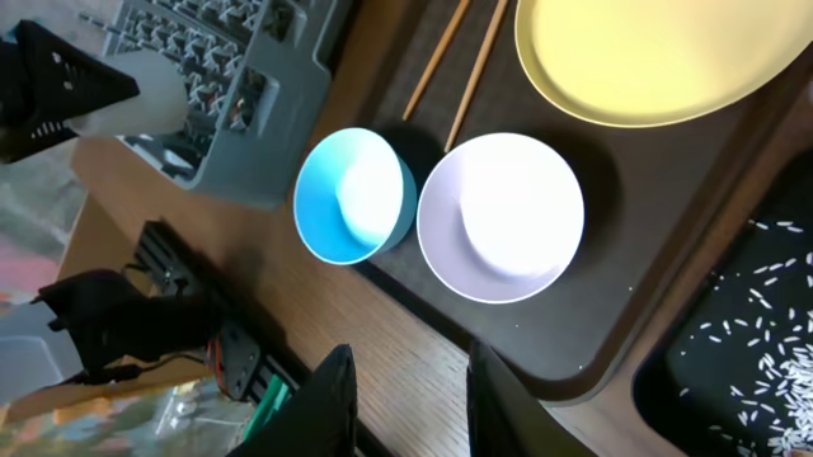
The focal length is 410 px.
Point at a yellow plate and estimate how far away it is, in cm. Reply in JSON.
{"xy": [637, 62], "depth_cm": 29.0}
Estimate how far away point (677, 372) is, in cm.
26.1
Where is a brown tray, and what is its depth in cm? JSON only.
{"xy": [656, 173], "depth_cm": 27.8}
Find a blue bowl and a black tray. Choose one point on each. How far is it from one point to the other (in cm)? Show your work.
Blue bowl: pixel (353, 192), depth: about 40.8 cm
Black tray: pixel (701, 366), depth: about 25.5 cm
Difference in the image plane: about 26.5 cm
Depth difference = 40.8 - 25.5 = 15.3 cm
Total distance = sqrt(difference in the image plane^2 + depth difference^2) = sqrt(26.5^2 + 15.3^2) = 30.6 cm
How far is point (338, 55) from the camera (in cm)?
44.3
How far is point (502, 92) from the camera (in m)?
0.34
